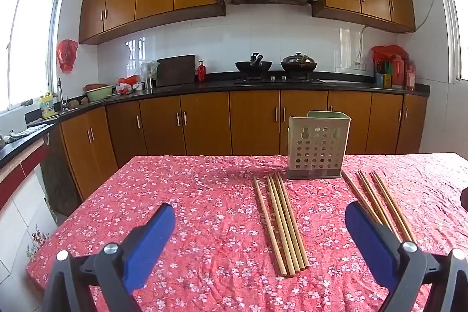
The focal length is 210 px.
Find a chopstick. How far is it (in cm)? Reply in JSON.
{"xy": [257, 188], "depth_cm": 40.2}
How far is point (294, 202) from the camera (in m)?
0.364
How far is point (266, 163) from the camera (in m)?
0.517
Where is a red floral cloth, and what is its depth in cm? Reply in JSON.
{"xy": [213, 296], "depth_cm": 18.5}
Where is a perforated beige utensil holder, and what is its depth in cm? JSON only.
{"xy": [318, 136], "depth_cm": 40.6}
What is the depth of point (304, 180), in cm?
44.0
